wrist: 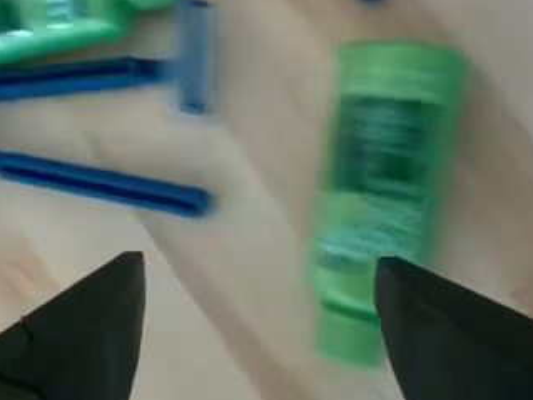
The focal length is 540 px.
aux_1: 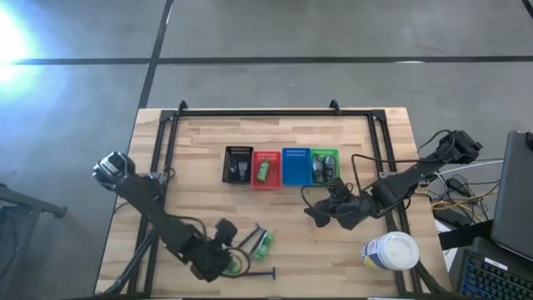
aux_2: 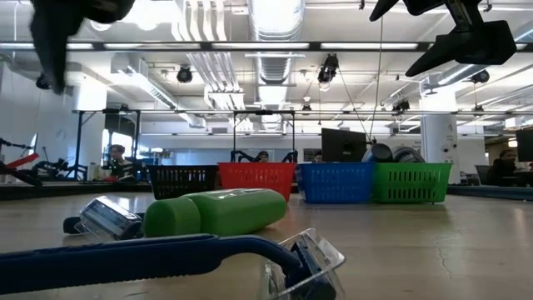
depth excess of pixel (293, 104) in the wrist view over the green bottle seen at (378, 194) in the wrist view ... 29 millimetres
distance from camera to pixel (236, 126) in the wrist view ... 217 millimetres
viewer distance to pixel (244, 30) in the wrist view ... 218 millimetres
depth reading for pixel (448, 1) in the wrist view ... 208 millimetres
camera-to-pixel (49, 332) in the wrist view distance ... 69 millimetres
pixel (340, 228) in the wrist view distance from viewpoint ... 187 millimetres
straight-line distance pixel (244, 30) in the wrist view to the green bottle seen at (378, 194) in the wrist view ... 88 millimetres
